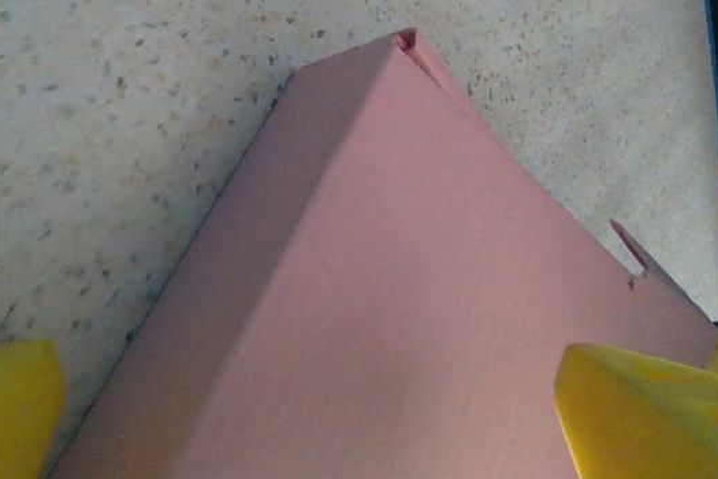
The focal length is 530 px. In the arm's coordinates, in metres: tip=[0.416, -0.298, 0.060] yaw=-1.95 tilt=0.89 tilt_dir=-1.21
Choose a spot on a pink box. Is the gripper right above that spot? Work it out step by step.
Pink box: at (368, 315)
Spot straight below the gripper: (299, 367)
Error right in the image ~ 0.015 m
Error up in the image ~ 0.007 m
Image right, in the arm's axes = (cos(yaw), sin(yaw)) = (cos(-1.95), sin(-1.95)) = (-0.370, -0.929)
Image up, in the arm's axes = (-sin(yaw), cos(yaw)) = (0.929, -0.370)
Move = error right * image right + error up * image up = 0.015 * (-0.370, -0.929) + 0.007 * (0.929, -0.370) = (0.001, -0.017) m
Target = tip + move = (0.416, -0.298) + (0.001, -0.017) = (0.417, -0.315) m
Length of the move = sqrt(0.001**2 + (-0.017)**2) = 0.017 m
Lined up (within 0.02 m)? 0.017 < 0.02, so yes
